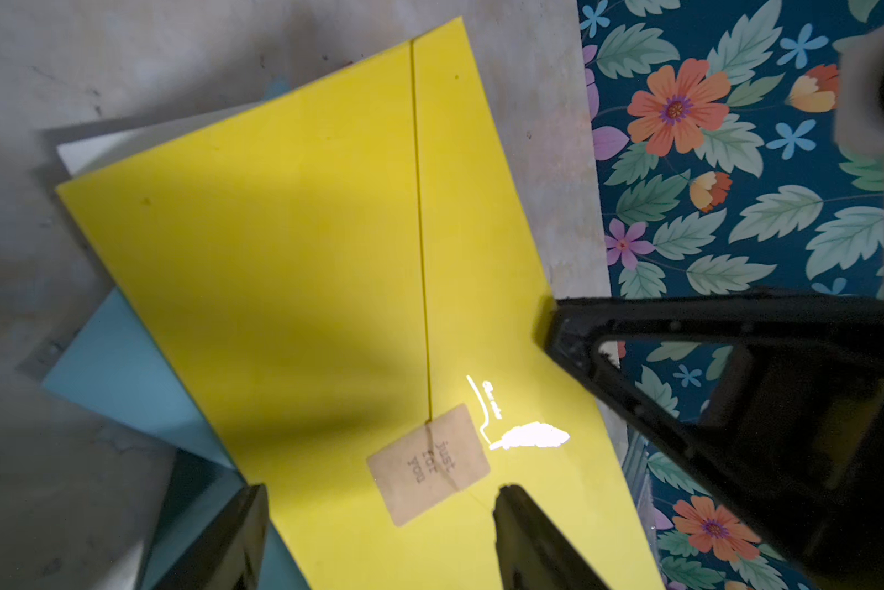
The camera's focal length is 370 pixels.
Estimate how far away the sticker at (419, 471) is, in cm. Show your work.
Actual size ≈ 3.5 cm
Edges: (381, 493), (478, 438)
Size in the image = sqrt((478 - 381)^2 + (493 - 438)^2) = 112 px
Distance = focal length * actual size / size in the image = 370 * 3.5 / 112 = 11.6 cm
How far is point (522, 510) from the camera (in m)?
0.077
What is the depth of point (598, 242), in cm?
40.3
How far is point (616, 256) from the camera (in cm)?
48.7
